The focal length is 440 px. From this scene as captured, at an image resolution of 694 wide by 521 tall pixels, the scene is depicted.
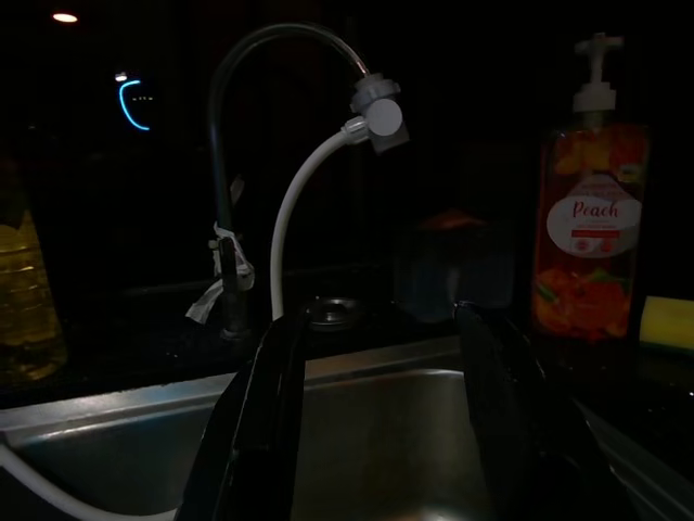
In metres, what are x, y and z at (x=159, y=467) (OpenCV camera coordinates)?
(-0.184, 0.211, 0.427)

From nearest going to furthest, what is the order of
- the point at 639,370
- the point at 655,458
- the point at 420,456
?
the point at 655,458 < the point at 639,370 < the point at 420,456

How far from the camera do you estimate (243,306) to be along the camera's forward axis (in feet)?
1.48

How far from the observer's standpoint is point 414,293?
1.713ft

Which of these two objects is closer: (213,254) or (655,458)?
(655,458)

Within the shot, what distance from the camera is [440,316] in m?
0.52

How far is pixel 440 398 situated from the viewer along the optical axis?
47.0cm

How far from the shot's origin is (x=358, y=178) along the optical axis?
21.34 inches

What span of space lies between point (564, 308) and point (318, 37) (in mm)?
355

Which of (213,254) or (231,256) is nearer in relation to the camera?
(231,256)

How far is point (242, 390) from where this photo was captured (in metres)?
0.08

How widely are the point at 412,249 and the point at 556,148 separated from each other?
182 millimetres

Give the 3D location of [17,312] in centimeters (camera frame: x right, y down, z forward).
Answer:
(-32.4, 5.8, 42.7)

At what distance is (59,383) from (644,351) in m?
0.57

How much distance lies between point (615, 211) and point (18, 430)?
0.59 m

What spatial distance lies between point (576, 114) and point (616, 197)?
0.09m

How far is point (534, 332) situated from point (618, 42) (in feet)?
0.96

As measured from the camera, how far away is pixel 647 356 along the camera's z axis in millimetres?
412

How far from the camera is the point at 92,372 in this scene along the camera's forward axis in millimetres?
441

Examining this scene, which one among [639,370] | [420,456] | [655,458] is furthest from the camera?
[420,456]

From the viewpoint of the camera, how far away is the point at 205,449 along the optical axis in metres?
0.07

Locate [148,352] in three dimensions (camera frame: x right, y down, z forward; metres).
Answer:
(-0.218, 0.108, 0.476)
